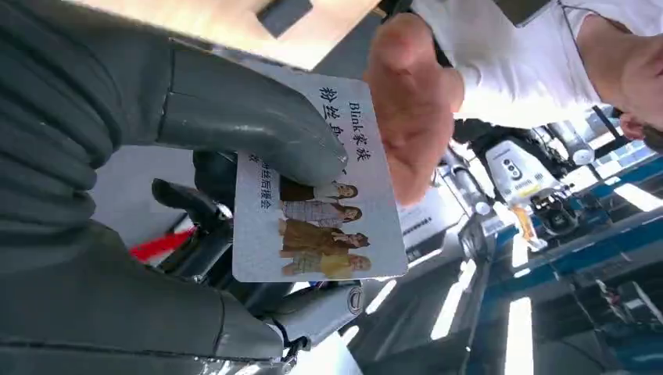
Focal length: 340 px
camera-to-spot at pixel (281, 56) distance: 65.8 cm
